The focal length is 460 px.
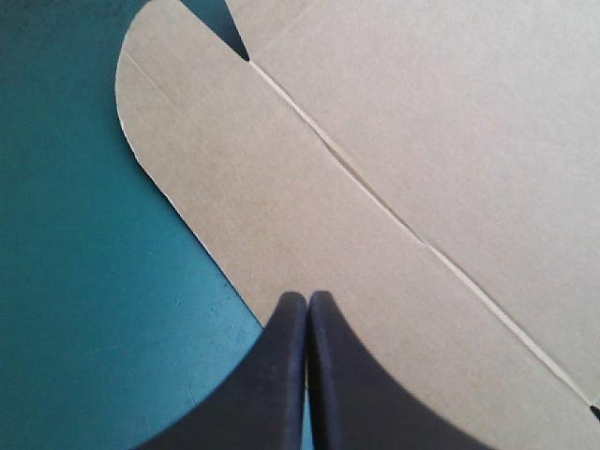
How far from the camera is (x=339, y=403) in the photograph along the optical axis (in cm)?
7.1

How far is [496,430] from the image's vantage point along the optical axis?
9.58 inches

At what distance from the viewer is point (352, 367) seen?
8.3 cm

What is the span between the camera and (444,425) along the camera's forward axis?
0.214 feet

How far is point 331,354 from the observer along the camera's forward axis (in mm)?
87

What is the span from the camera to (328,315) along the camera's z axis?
4.08 inches

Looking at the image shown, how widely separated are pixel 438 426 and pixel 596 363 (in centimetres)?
25.0

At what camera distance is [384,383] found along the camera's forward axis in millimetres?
78

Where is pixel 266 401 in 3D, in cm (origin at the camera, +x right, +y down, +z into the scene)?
(-0.5, 3.1, 7.2)

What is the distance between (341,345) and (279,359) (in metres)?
0.013

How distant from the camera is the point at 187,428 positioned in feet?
0.210

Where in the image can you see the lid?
[282,197]

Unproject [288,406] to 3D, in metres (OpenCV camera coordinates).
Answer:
(-0.002, 0.031, 0.070)
